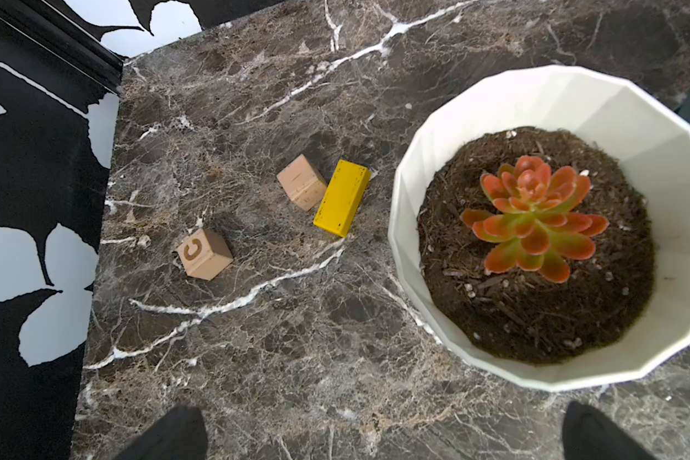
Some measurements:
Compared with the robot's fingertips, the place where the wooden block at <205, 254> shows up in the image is higher.
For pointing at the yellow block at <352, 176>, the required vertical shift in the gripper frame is down.
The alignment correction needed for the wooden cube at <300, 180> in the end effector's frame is 7 centimetres to the left and 3 centimetres down.
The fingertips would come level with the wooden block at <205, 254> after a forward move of 21 centimetres.
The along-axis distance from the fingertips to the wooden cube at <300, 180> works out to 23 centimetres.
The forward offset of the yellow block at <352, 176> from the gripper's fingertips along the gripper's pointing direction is 24 centimetres.
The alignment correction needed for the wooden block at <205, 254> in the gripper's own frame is 15 centimetres to the left and 9 centimetres down.
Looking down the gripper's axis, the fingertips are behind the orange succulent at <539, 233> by 9 centimetres.
